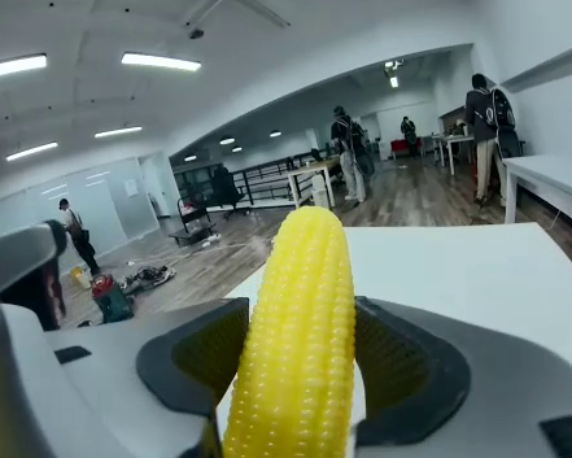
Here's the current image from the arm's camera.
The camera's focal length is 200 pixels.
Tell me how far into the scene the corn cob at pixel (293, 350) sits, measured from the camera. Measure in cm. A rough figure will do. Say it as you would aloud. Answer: eight centimetres
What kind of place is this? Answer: It is a large indoor room with white walls, a wood-look floor and several tables.
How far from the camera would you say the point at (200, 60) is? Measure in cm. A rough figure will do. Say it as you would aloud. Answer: three hundred eleven centimetres
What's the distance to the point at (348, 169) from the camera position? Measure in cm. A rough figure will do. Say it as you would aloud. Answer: three hundred eleven centimetres
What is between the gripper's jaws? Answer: A yellow corn cob
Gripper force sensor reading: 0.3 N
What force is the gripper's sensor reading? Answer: 0.3 N
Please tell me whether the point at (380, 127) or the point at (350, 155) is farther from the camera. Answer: the point at (380, 127)
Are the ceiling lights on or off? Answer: The ceiling lights are on.
